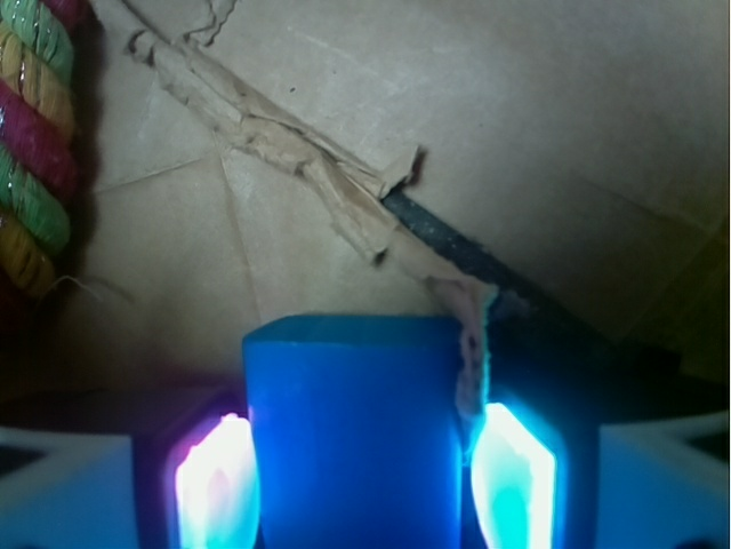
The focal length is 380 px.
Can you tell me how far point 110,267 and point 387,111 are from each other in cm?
6.9

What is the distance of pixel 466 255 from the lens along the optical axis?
2.58 inches

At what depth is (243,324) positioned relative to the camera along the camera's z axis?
0.08 metres

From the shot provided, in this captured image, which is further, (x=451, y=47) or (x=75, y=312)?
(x=75, y=312)

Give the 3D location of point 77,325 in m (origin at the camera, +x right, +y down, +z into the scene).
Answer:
(-0.066, 0.011, 0.088)

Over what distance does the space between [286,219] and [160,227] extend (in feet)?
0.09

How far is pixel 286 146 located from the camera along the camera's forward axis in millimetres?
69

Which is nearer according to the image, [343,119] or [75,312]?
[343,119]

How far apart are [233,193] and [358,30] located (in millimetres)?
37

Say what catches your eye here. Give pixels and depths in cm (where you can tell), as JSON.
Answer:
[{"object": "dark strip", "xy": [457, 252], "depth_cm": 6.6}, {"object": "rope toy", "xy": [34, 149]}, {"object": "blue block", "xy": [355, 440]}]

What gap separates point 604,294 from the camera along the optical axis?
62 millimetres

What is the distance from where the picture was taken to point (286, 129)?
69 millimetres

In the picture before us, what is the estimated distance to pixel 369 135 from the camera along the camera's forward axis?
0.07m

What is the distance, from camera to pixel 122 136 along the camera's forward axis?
0.08m

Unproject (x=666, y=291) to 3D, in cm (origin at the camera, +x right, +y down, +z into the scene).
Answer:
(5.3, 0.2, 5.9)

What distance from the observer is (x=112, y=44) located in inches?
2.89

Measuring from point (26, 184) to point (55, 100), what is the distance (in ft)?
0.06
